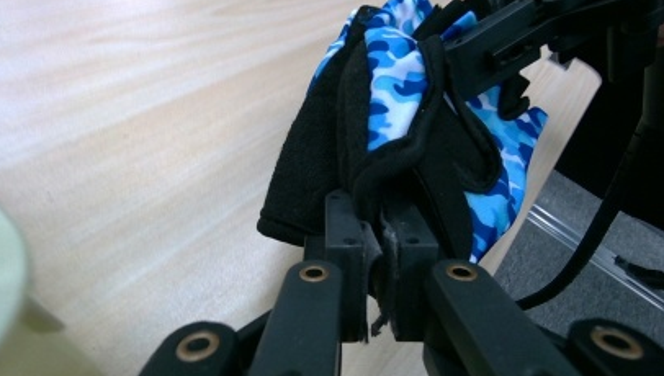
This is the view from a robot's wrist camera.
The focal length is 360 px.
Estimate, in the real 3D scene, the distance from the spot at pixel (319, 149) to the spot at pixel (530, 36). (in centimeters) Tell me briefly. About 8.9 cm apart.
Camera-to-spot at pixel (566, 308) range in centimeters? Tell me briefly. 102.7 cm or so.
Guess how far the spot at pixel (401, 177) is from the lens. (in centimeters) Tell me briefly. Around 9.3 cm.
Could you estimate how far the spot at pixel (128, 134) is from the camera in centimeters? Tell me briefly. Close to 18.0 cm.
